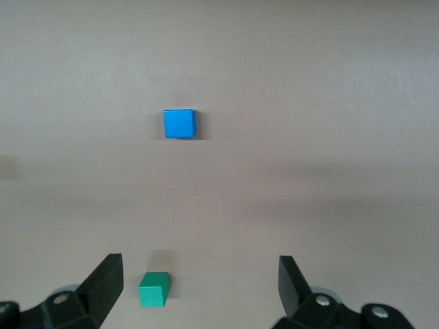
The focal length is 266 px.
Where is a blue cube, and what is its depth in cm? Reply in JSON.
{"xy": [180, 124], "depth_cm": 46.5}
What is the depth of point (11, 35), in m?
0.488
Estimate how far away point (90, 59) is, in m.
0.493
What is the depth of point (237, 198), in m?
0.542
